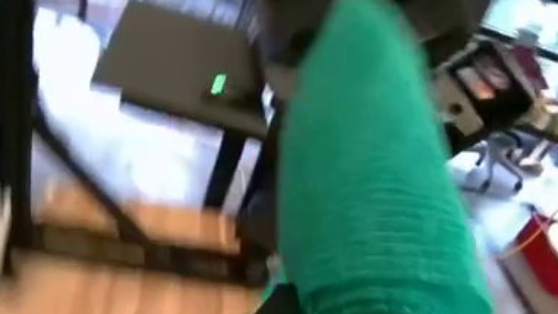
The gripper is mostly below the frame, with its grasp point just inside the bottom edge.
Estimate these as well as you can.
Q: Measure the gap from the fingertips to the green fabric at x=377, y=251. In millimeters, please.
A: About 24 millimeters.
